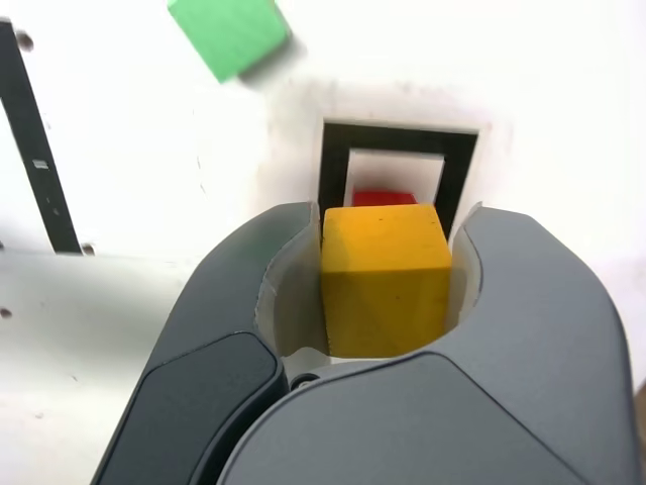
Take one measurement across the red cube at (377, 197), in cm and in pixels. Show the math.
Actual size ≈ 4.1 cm
Opposite edges: (352, 197), (414, 197)
Apparent size = 414 − 352 = 62 px
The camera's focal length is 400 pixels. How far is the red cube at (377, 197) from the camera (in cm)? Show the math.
Distance from the camera = focal length × actual size ÷ apparent size = 400 × 4.1 ÷ 62 = 26.5 cm
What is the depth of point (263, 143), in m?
0.247
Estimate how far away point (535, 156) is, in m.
0.253
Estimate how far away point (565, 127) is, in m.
0.244
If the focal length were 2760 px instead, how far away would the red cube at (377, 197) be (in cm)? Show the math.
Distance from the camera = focal length × actual size ÷ apparent size = 2760 × 4.1 ÷ 62 = 182.5 cm
